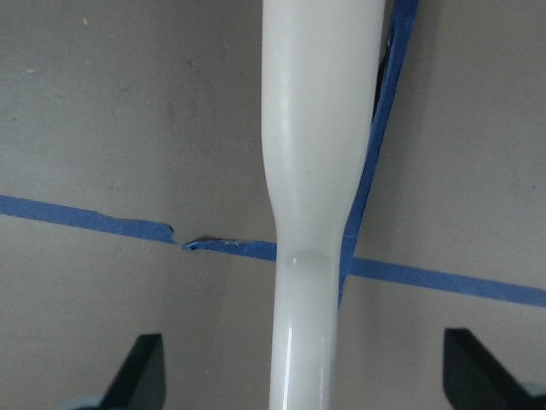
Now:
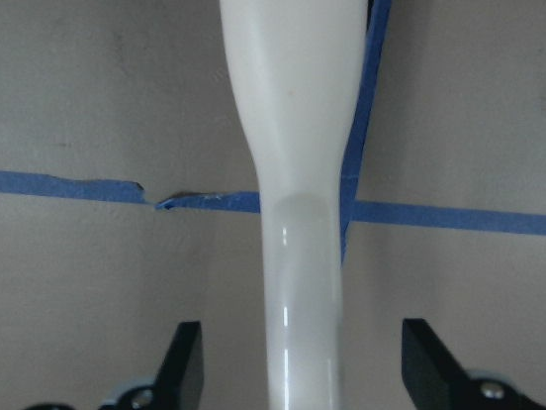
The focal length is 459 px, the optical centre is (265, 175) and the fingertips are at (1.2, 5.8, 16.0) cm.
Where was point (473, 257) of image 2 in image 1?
[452, 316]
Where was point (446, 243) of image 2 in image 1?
[429, 301]
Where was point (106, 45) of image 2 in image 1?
[160, 111]
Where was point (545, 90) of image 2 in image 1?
[518, 179]
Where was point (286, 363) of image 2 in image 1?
[285, 397]
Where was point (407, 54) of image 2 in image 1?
[403, 141]
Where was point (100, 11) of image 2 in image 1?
[159, 85]
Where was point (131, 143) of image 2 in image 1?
[169, 191]
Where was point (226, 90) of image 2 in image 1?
[253, 156]
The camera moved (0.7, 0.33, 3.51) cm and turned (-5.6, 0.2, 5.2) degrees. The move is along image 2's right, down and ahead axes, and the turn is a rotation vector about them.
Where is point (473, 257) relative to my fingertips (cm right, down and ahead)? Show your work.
Same point in image 1: (452, 316)
Lens distortion: small
Without the rotation = (452, 316) rotated by (5.6, -0.2, -5.2) degrees = (456, 251)
Disparity in x = 456 - 473 = -17 px
Pixels from centre = 456 - 265 = 191 px
Depth = (focal length × move right - pixels from centre × move ahead) / disparity = (459 × 0.7 - 191 × 3.51) / (-17) = (321.3 - 670.41) / (-17) = -349.11 / (-17) = 20.5 cm
Right of the camera = (x - centre x) × depth / focal length = (473 - 265) × 20.5 / 459 = 9.3 cm
Down from the camera = (y - centre y) × depth / focal length = (257 - 175) × 20.5 / 459 = 3.7 cm
From the fingertips = (right, down, depth) - fingertips = (9.3, 3.7, 20.5) - (1.2, 5.8, 16.0) = (8.1, -2.1, 4.5) cm
If I closed now, would that point be between the fingertips? no
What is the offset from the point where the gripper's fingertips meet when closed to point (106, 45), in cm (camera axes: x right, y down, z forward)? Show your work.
Same point in image 1: (160, 111)
Lens distortion: small
Without the rotation = (160, 111) rotated by (5.6, -0.2, -5.2) degrees = (149, 75)
Disparity in x = 149 - 106 = 43 px
Pixels from centre = 149 - 265 = -116 px
Depth = (focal length × move right - pixels from centre × move ahead) / disparity = (459 × 0.7 - (-116) × 3.51) / 43 = (321.3 - (-407.16)) / 43 = 728.46 / 43 = 16.9 cm
Right of the camera = (x - centre x) × depth / focal length = (106 - 265) × 16.9 / 459 = -5.9 cm
Down from the camera = (y - centre y) × depth / focal length = (45 - 175) × 16.9 / 459 = -4.8 cm
From the fingertips = (right, down, depth) - fingertips = (-5.9, -4.8, 16.9) - (1.2, 5.8, 16.0) = (-7.1, -10.6, 0.9) cm
If I closed now, would that point be between the fingertips? no
